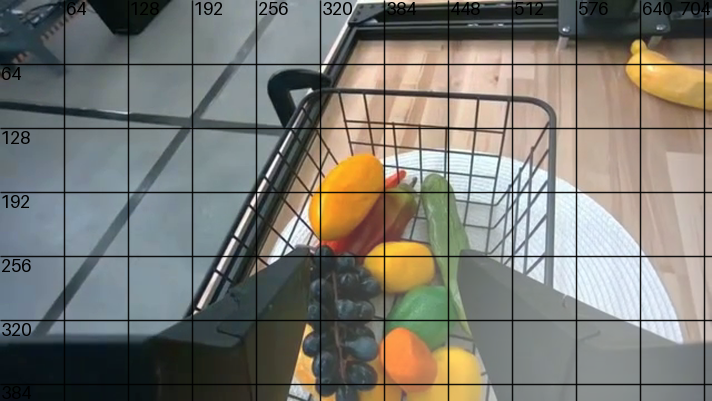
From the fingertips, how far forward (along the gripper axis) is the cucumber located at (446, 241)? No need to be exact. 202 mm
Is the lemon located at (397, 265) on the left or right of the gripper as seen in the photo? right
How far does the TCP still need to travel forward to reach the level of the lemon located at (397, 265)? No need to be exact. 180 mm
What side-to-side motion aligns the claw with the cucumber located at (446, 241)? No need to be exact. right: 70 mm
